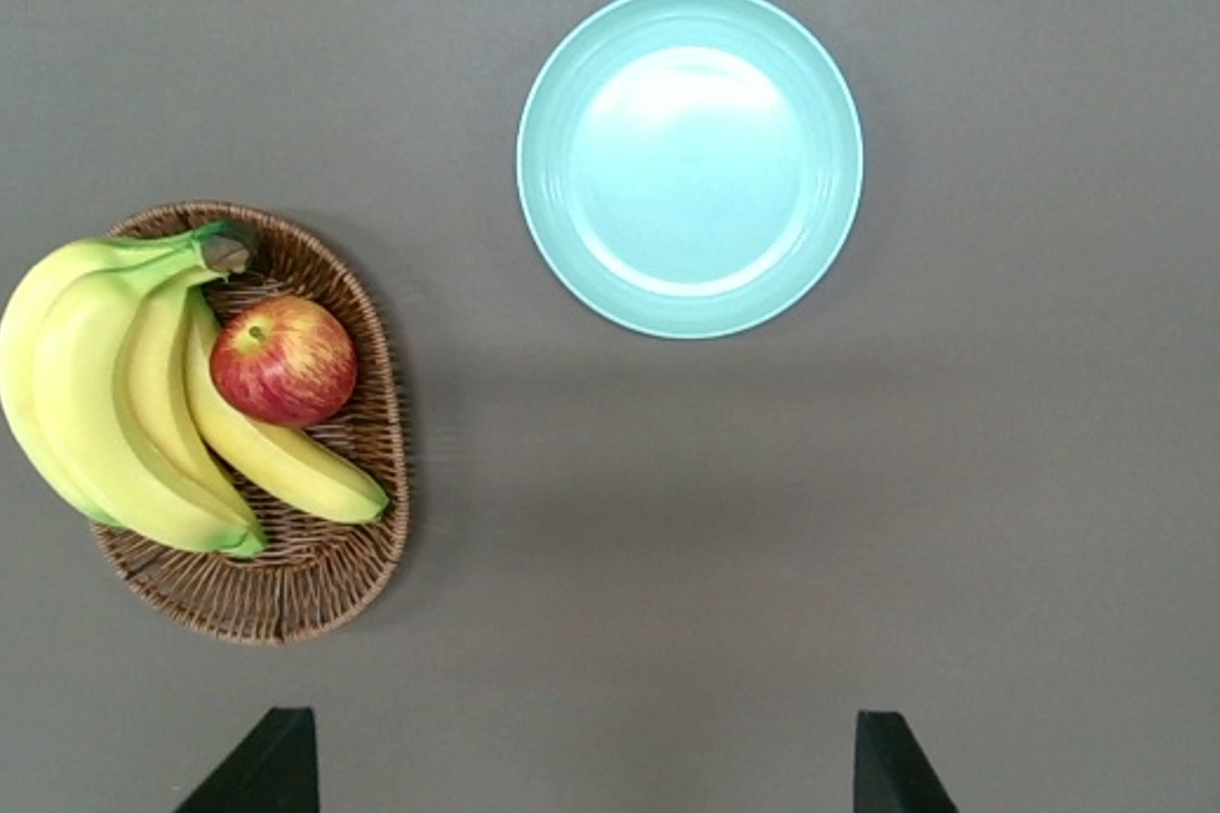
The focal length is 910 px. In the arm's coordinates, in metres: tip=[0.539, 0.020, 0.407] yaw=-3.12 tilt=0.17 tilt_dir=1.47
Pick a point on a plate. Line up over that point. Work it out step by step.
Plate: pixel (689, 163)
Going straight down, the gripper lands at: (642, 322)
Error right in the picture ≈ 0.030 m
Error up in the picture ≈ 0.092 m
Picture right, in the arm's axes = (cos(yaw), sin(yaw)) = (cos(-3.12), sin(-3.12)) = (-1.000, -0.022)
Picture up, in the arm's axes = (-sin(yaw), cos(yaw)) = (0.022, -1.000)
Move = error right * picture right + error up * picture up = 0.030 * (-1.000, -0.022) + 0.092 * (0.022, -1.000) = (-0.028, -0.093) m
Goal = tip + move = (0.539, 0.020) + (-0.028, -0.093) = (0.511, -0.073) m
Length of the move = sqrt((-0.028)^2 + (-0.093)^2) = 0.097 m
Already lined up (within 0.02 m)? 0.097 >= 0.02, so no
